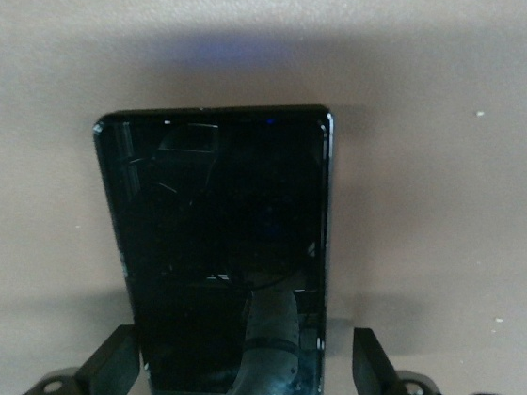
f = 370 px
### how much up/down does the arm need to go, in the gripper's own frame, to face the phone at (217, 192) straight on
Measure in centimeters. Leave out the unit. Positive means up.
6.9

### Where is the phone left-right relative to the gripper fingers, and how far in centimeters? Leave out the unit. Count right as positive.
-0.6

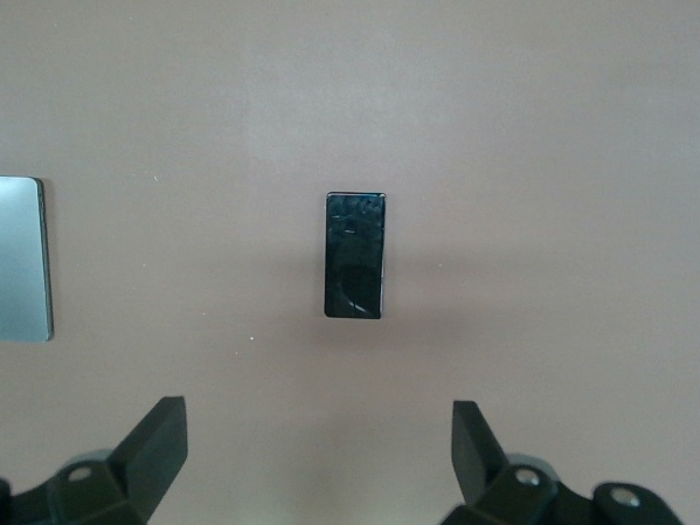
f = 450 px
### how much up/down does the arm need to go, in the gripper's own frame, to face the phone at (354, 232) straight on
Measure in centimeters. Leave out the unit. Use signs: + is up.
3.1

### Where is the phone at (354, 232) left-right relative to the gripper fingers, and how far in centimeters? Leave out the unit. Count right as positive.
1.6

